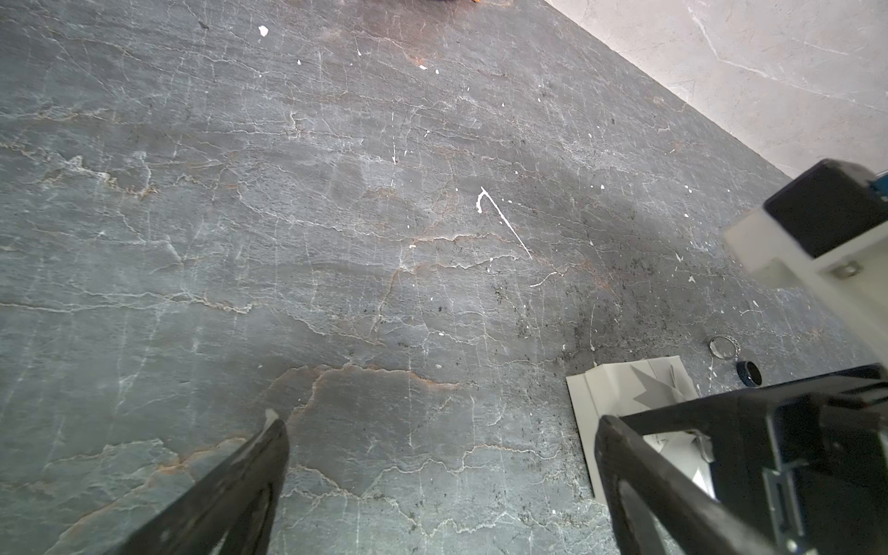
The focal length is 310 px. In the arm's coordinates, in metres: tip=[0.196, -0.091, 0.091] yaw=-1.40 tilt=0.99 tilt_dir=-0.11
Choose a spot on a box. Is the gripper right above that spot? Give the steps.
Box: pixel (620, 394)
Spot straight below the gripper: (382, 437)
Error right in the image ≈ 0.139 m
Error up in the image ≈ 0.022 m
Image right, in the arm's axes = (cos(yaw), sin(yaw)) = (cos(-1.40), sin(-1.40)) = (0.170, -0.985)
Image up, in the arm's axes = (-sin(yaw), cos(yaw)) = (0.985, 0.170)
Move = error right × image right + error up × image up = 0.139 × (0.170, -0.985) + 0.022 × (0.985, 0.170) = (0.045, -0.133) m
Target = tip + move = (0.196, -0.091) + (0.045, -0.133) = (0.241, -0.224) m
Length of the move = √(0.045² + (-0.133)²) = 0.140 m
Lined up (within 0.02 m)? 0.140 ≥ 0.02, so no
